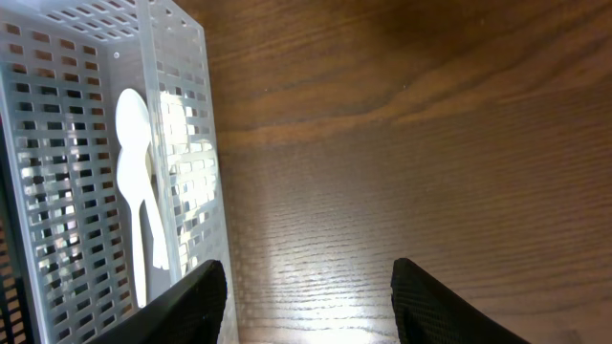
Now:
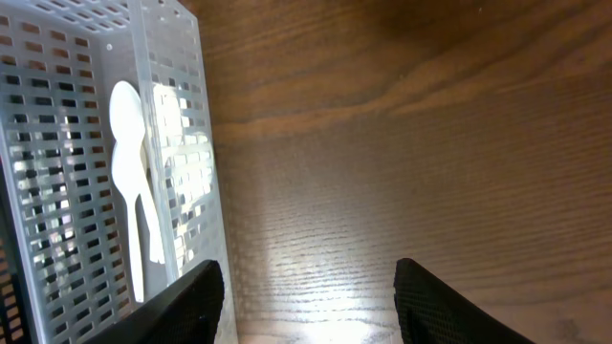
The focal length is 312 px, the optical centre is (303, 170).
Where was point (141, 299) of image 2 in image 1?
[143, 305]
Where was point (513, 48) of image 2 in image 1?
[515, 59]
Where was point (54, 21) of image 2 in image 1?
[64, 30]
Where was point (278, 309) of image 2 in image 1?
[280, 316]
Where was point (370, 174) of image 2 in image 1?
[373, 182]
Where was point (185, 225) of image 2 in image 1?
[190, 233]
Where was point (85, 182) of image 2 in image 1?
[91, 187]
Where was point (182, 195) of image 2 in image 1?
[186, 202]
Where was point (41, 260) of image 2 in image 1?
[46, 265]
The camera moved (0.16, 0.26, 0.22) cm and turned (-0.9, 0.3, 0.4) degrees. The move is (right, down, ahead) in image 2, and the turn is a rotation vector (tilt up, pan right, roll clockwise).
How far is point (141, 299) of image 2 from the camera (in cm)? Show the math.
Same point in image 1: (143, 305)
Lens distortion: small
Corrected for the turn = (143, 305) rotated by (0.9, -0.3, -0.4) degrees = (143, 301)
Disparity in x = 143 - 141 = 2 px, too small to triangulate
Depth ≈ 31.2 cm
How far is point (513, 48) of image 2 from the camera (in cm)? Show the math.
Same point in image 1: (515, 59)
Lens distortion: small
Corrected for the turn = (515, 59) rotated by (0.9, -0.3, -0.4) degrees = (513, 52)
Disparity in y = 52 - 48 = 4 px, too small to triangulate
Depth ≈ 22.1 cm
